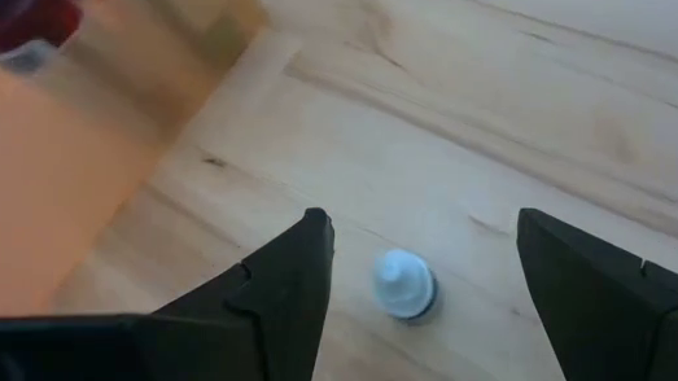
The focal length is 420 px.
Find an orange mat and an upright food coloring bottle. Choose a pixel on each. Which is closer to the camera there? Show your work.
Orange mat: pixel (48, 175), depth ≈ 15.3 cm
Upright food coloring bottle: pixel (405, 283), depth ≈ 10.7 cm
Comparison: 10.7 < 15.3
Closer to the camera: upright food coloring bottle
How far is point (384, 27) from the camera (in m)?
0.204
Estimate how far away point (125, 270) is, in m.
0.174
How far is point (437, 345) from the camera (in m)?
0.139
